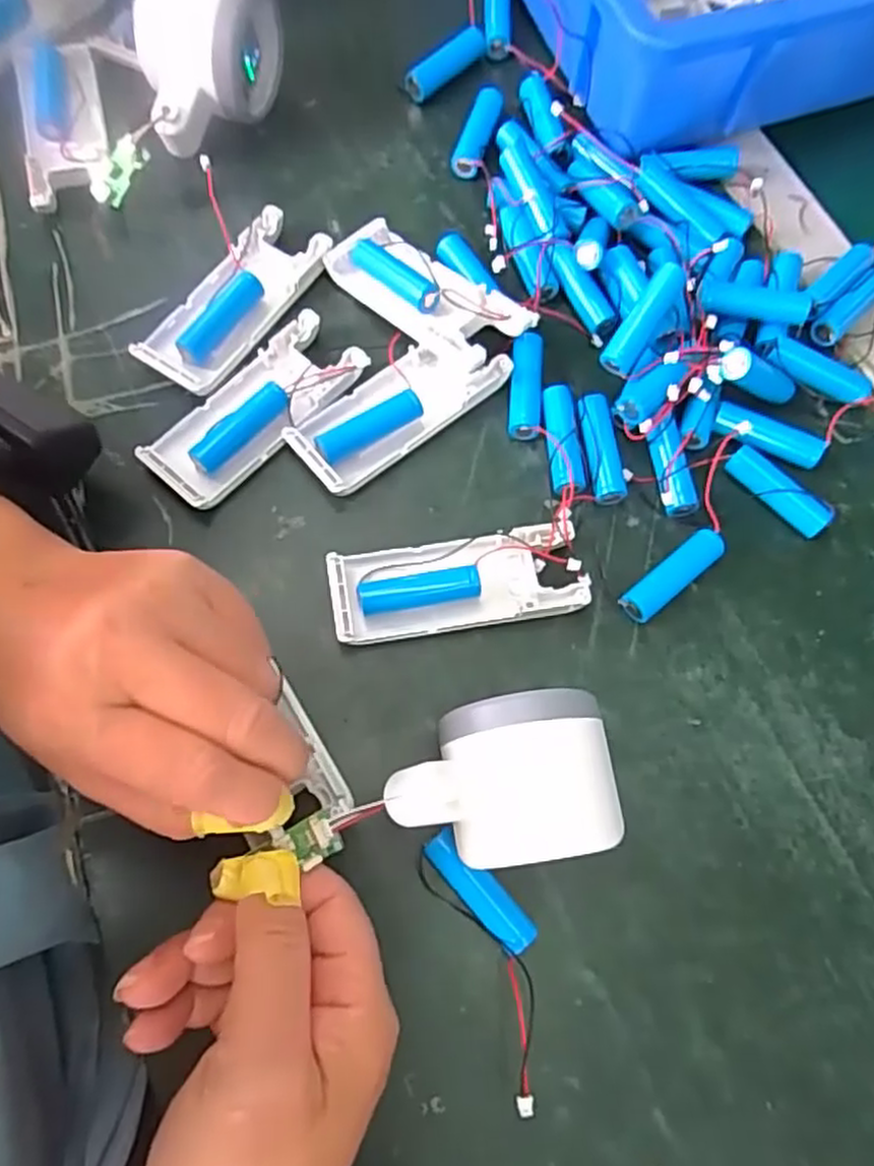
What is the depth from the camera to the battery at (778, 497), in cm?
33.1
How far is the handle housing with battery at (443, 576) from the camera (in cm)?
31.3
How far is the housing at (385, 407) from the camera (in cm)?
33.1
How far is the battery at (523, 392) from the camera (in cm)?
34.1
